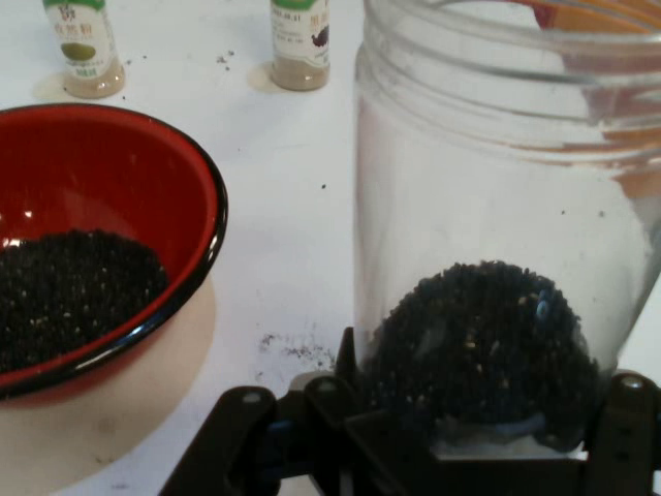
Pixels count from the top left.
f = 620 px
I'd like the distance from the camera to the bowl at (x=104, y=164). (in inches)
Maybe 11.5in.
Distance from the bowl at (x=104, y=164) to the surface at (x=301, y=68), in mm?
Straight line: 156mm.
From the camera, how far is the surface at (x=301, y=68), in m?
About 0.399m.
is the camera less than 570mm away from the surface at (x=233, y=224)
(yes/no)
yes
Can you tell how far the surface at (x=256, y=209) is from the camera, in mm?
Estimated at 333mm.
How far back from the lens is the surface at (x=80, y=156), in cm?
About 29.3cm from the camera.
